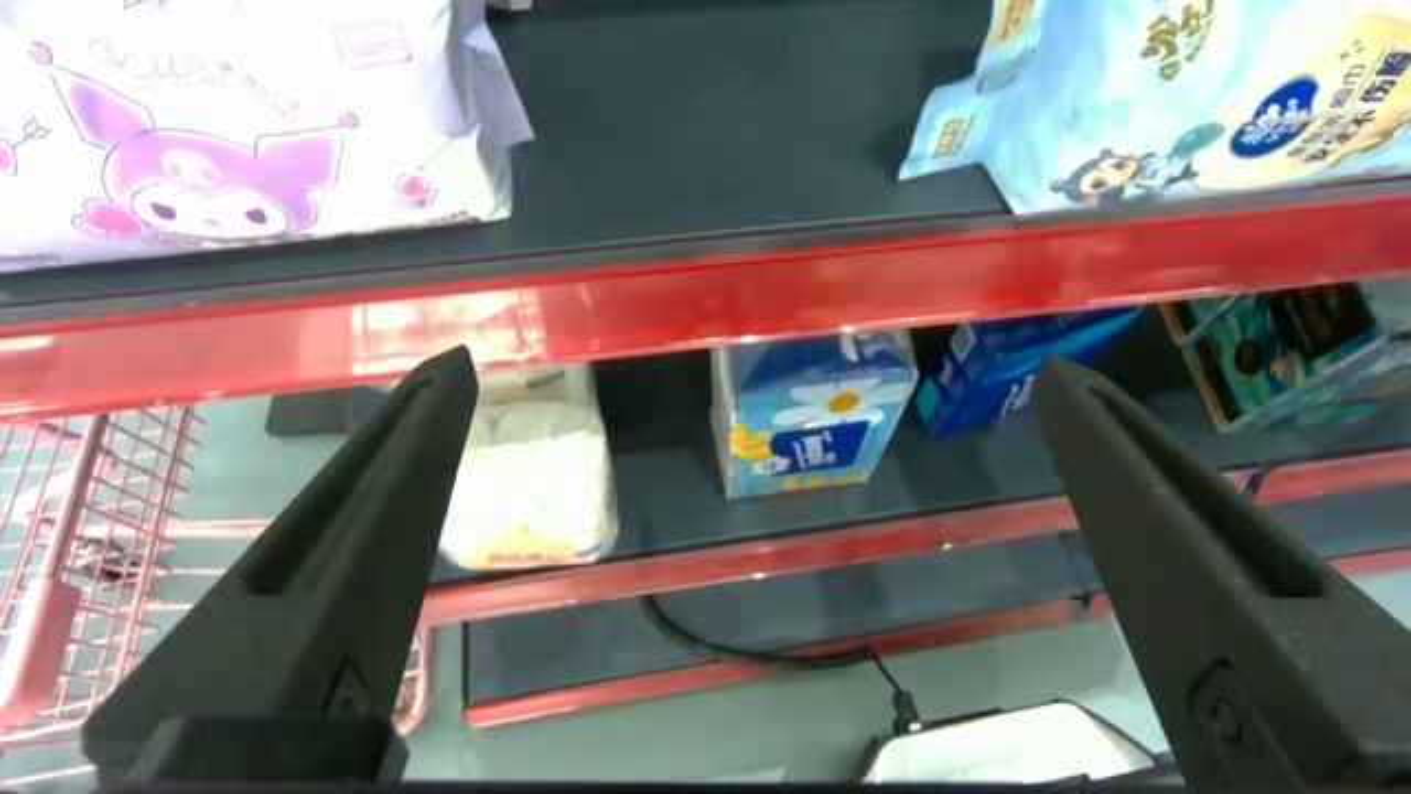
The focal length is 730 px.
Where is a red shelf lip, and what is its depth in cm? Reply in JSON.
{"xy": [1041, 265], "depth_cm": 30.7}
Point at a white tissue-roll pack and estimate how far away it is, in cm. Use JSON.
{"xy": [223, 122], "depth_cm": 22.3}
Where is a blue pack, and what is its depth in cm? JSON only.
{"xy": [1134, 100], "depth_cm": 24.1}
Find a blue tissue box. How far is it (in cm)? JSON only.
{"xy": [810, 393], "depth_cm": 53.0}
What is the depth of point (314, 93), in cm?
22.1
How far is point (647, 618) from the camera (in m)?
1.042
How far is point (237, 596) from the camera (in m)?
0.074
